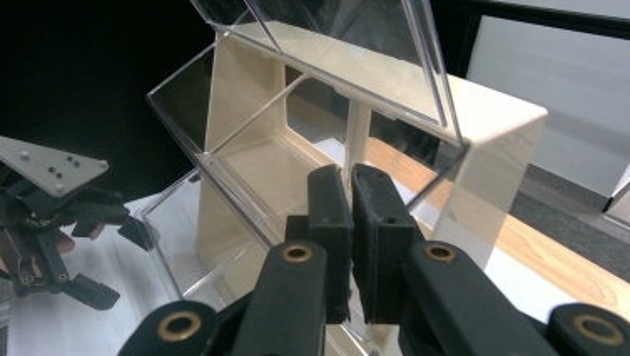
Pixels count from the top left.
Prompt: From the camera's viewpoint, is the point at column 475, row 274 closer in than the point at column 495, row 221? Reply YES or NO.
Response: YES

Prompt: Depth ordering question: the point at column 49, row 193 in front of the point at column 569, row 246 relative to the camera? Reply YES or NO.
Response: YES

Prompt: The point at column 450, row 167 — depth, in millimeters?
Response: 155

